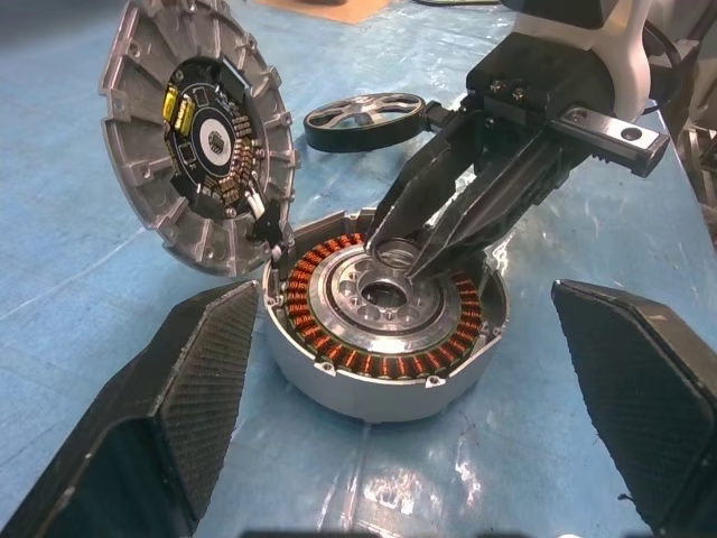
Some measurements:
Which one is more in the foreground, pixel <409, 302> or pixel <169, 278>?
=> pixel <409, 302>
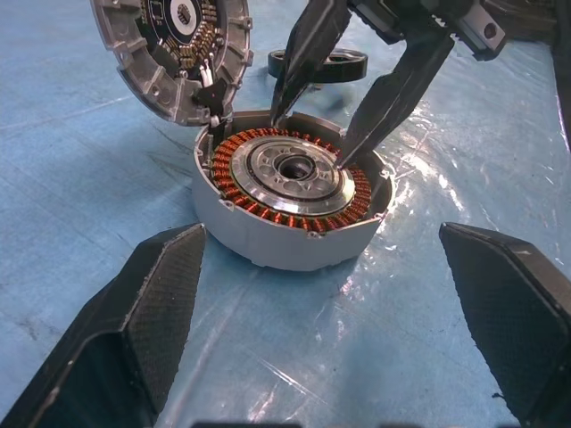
Which one is more in the foreground, pixel <323, 93> or pixel <119, 227>?
=> pixel <119, 227>
